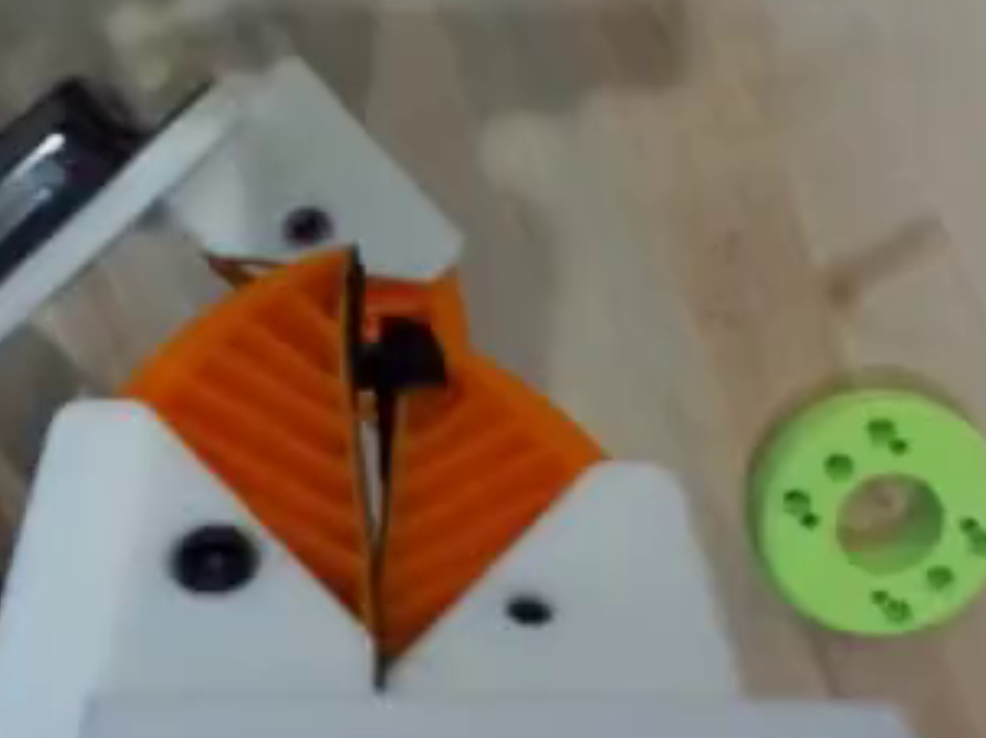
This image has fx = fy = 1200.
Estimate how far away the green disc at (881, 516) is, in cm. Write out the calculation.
True size ≈ 9.0 cm
Edges: (881, 390), (881, 635)
Apparent size = 635 - 390 = 245 px
Depth = focal length * true size / apparent size = 1200 * 9.0 / 245 = 44.1 cm
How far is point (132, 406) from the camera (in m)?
0.163
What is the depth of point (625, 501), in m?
0.162
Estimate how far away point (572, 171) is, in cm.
41.3
